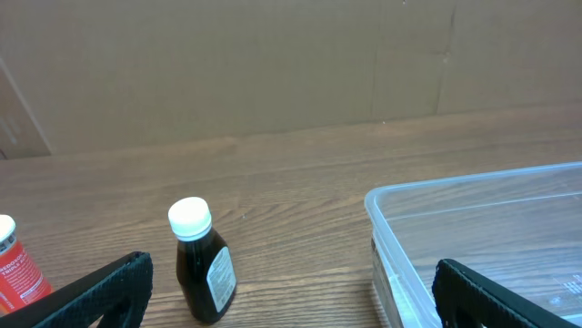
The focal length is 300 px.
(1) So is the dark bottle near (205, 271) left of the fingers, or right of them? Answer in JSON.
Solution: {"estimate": "left"}
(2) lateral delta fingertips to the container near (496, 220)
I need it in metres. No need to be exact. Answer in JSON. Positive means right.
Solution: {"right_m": 0.20}
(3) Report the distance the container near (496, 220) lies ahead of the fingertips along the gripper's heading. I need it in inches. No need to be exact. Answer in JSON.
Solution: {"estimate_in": 7}
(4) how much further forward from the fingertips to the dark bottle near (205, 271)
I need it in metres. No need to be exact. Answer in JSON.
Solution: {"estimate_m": 0.10}
